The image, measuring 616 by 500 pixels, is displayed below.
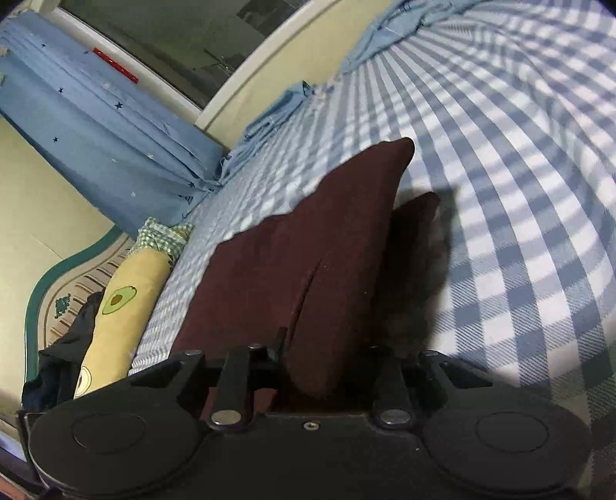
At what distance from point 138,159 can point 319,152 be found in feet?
3.955

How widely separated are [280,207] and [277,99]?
82.0cm

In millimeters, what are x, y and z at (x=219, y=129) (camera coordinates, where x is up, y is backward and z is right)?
(626, -1178, -428)

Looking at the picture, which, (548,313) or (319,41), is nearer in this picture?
(548,313)

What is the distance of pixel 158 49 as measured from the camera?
0.984 m

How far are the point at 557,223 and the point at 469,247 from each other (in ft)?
0.186

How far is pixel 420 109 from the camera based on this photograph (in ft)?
0.954

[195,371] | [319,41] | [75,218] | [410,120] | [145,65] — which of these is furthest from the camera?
[75,218]

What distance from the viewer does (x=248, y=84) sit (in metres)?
1.012

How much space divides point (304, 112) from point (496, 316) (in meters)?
0.875

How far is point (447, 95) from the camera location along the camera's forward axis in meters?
0.263

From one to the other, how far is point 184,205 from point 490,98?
158.6 cm

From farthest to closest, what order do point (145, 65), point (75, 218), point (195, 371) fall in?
point (75, 218), point (145, 65), point (195, 371)

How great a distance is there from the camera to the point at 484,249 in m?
0.141

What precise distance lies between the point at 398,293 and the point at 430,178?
0.347 feet

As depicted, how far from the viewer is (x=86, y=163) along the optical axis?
1236 millimetres

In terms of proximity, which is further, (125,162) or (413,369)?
(125,162)

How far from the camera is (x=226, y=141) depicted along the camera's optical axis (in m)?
1.215

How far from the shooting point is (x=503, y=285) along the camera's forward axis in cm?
12.2

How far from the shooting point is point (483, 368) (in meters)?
0.108

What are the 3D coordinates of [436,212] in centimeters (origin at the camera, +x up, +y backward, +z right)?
(3.7, -18.5, 8.6)

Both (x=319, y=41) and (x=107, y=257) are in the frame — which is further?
(x=107, y=257)

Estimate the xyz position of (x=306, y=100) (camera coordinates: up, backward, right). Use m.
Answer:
(0.611, -0.950, -0.021)
